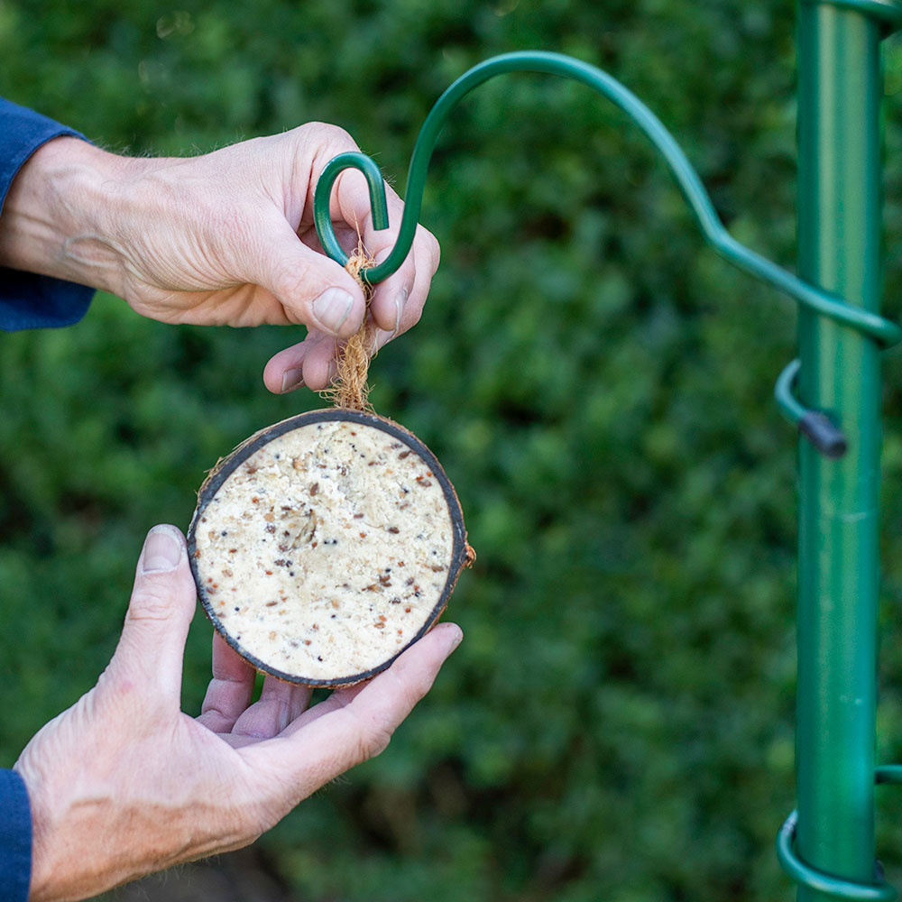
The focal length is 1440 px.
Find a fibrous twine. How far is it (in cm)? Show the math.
Location: (354, 349)
Edge pixels: (349, 409), (362, 243)
Size in pixels = √((362 − 349)² + (409 − 243)²) = 167 px
Physical size ≈ 6.3 cm
Depth = focal length × physical size / size in pixels = 1440 × 6.3 / 167 = 54.3 cm
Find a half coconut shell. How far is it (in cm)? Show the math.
Location: (326, 545)
Edge pixels: (225, 639), (428, 450)
Size in pixels = √((428 − 225)² + (639 − 450)²) = 277 px
Physical size ≈ 10.3 cm
Depth = focal length × physical size / size in pixels = 1440 × 10.3 / 277 = 53.5 cm
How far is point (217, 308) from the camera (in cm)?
62.6
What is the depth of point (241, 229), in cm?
55.4
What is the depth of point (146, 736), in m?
0.505
